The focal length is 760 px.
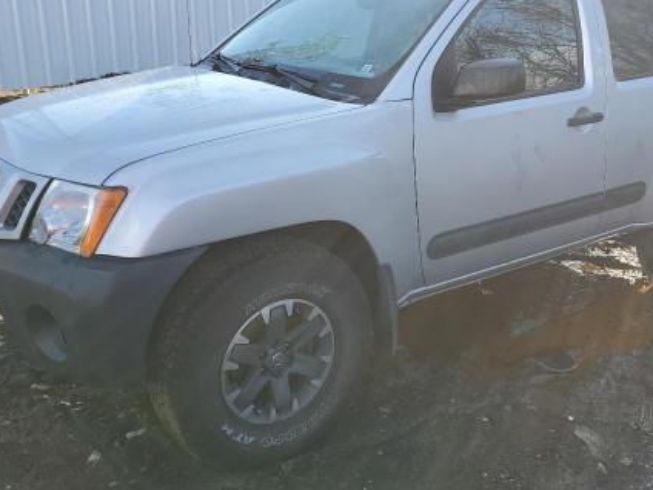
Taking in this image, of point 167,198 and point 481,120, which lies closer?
point 167,198

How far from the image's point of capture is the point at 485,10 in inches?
129

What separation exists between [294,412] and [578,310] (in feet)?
6.74

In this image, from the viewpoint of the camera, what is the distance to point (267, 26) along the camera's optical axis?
13.1 feet

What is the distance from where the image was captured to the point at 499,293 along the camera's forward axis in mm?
4469

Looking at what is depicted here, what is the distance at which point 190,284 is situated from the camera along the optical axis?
262cm

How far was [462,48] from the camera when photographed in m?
3.18

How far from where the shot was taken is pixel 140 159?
2.53m

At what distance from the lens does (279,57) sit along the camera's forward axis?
11.7 feet

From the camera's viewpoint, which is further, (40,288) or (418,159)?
(418,159)

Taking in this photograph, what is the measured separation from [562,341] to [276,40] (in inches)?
83.2

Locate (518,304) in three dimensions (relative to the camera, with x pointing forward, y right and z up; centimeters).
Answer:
(433, 110, -34)

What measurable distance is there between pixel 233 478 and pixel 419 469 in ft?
2.31

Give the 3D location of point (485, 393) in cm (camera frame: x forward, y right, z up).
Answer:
(344, 72, -67)

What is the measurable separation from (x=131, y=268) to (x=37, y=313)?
431mm

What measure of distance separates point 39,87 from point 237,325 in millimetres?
8301

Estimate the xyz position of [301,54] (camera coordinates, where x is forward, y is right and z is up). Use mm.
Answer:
(3527, -117, 883)

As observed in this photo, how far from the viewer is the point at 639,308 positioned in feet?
14.1

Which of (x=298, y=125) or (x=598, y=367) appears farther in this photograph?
(x=598, y=367)

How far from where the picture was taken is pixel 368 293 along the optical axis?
312 cm

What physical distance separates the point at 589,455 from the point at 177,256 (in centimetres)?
179

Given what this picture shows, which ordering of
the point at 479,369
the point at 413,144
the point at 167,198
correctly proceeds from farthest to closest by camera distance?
the point at 479,369 → the point at 413,144 → the point at 167,198

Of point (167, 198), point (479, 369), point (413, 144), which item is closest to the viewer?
point (167, 198)
